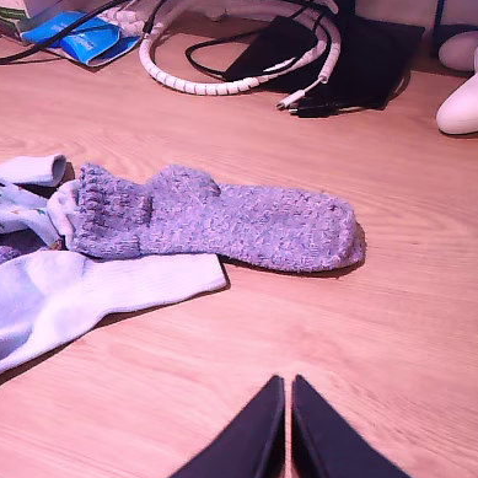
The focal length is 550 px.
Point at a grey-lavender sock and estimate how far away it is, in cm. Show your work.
Position in the image: (277, 229)
Edge pixels: (78, 207), (357, 227)
Size in the image = √((357 − 78)² + (227 − 207)²) = 280 px
True size ≈ 20.8 cm
Distance = focal length × true size / size in the image = 550 × 20.8 / 280 = 40.9 cm
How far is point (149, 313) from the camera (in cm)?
39.1
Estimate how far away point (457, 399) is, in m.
0.333
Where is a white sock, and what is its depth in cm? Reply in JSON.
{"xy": [42, 297], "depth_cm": 39.9}
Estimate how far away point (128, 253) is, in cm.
42.1
